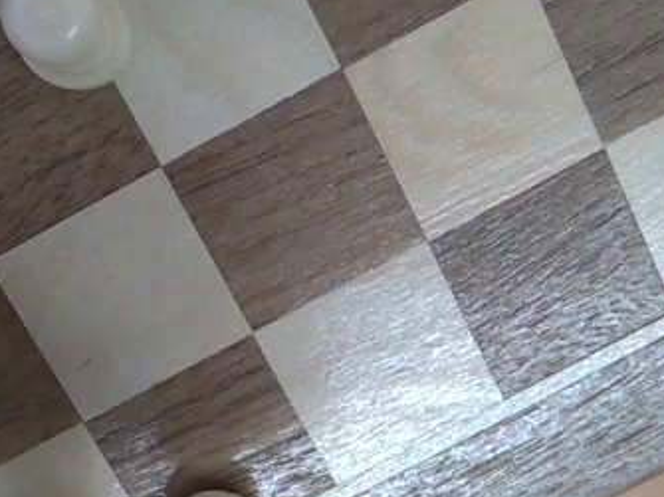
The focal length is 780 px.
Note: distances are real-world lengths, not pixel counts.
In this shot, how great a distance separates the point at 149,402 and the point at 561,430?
0.068 meters

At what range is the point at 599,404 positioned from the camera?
0.134 meters

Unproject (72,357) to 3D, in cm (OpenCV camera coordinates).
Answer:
(-4.1, 1.7, 11.7)

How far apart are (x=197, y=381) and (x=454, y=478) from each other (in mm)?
46

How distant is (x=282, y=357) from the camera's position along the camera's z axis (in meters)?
0.123

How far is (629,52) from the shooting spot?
12.6 cm

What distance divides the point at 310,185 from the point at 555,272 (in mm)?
42

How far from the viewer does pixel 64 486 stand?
0.120 meters

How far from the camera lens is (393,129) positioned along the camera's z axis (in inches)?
4.75

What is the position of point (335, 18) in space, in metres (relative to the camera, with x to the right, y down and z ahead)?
(0.000, -0.034, 0.116)

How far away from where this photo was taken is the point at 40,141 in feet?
0.363

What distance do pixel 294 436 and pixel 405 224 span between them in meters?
0.038

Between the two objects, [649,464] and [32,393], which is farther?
[649,464]

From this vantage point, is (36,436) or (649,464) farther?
(649,464)

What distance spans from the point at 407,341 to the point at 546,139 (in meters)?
0.038

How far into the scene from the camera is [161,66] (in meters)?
0.112

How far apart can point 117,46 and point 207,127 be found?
0.059 feet

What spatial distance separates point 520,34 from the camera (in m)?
0.122

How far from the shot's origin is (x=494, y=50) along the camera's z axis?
12.2 centimetres

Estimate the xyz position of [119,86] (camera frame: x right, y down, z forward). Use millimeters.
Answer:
(-31, -24, 112)
